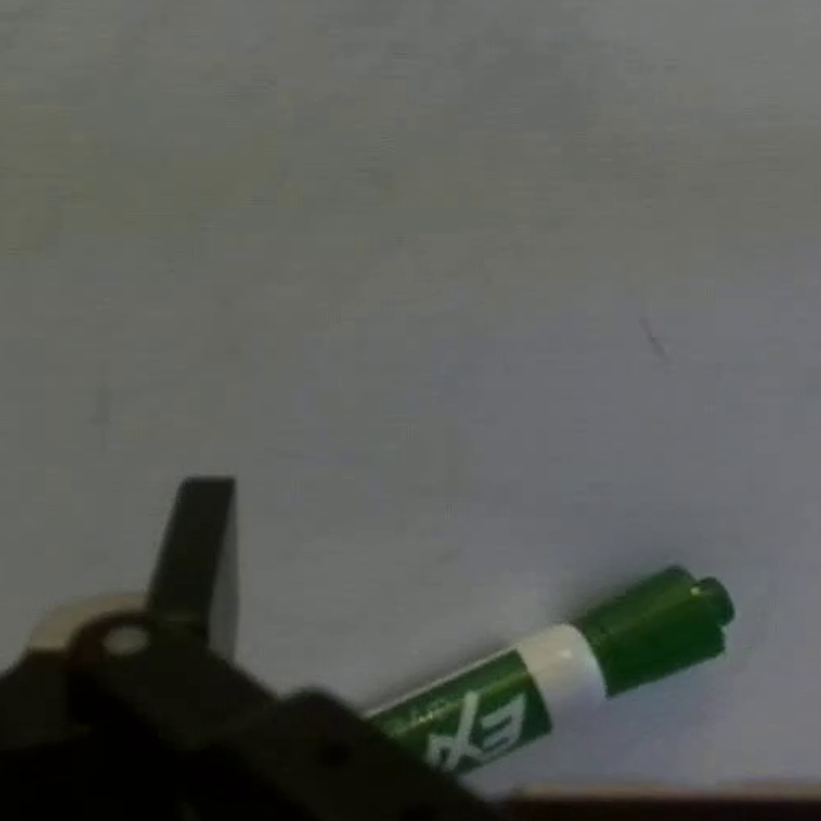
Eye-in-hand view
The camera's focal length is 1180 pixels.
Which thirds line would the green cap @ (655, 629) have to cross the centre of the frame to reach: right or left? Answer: left
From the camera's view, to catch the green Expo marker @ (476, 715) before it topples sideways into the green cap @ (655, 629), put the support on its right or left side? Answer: right
